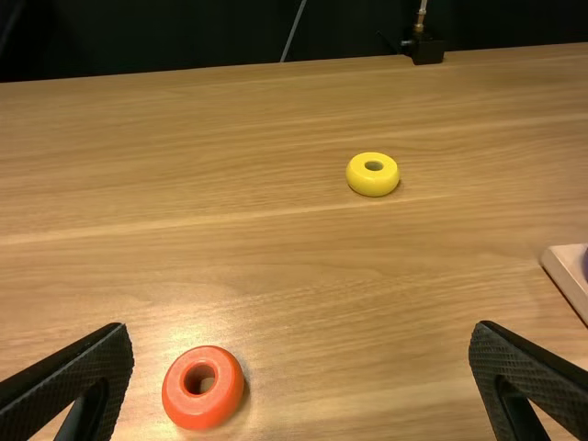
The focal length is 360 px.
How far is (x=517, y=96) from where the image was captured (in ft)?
1.526

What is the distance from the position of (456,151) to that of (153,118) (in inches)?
13.98

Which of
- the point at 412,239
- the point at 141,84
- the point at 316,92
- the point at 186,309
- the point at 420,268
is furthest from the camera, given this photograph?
the point at 141,84

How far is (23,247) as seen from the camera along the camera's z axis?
0.289 meters

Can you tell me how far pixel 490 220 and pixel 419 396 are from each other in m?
0.167

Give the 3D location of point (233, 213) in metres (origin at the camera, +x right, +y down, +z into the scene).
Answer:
(-0.055, -0.004, 0.313)

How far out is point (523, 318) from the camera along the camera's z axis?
0.231m

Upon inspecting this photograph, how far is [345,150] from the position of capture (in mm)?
381

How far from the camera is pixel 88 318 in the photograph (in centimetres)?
24.0

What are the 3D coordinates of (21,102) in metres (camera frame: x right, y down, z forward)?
(-0.379, -0.160, 0.489)

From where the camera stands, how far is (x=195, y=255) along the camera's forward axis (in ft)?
0.915

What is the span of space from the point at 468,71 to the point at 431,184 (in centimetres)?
29.9

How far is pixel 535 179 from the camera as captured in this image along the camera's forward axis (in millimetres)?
337

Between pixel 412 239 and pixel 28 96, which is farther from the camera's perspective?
pixel 28 96

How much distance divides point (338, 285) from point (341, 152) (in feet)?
0.565

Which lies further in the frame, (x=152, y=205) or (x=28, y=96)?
(x=28, y=96)

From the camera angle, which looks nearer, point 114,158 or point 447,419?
point 447,419

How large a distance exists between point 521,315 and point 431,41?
446 mm

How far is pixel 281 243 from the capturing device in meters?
0.286

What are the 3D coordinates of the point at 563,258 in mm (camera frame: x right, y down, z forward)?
(182, 27, 243)

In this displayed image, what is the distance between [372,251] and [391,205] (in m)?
0.059

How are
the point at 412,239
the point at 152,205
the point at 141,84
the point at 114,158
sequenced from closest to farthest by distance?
the point at 412,239 → the point at 152,205 → the point at 114,158 → the point at 141,84

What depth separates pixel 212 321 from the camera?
23.7cm
